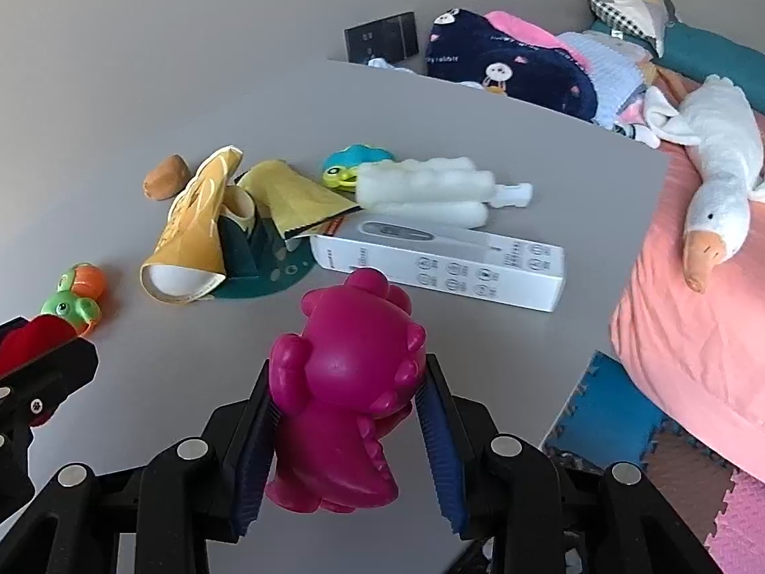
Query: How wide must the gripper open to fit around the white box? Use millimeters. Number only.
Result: 36
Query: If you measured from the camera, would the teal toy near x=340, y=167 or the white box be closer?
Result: white box
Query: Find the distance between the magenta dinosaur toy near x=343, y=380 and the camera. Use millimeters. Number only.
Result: 92
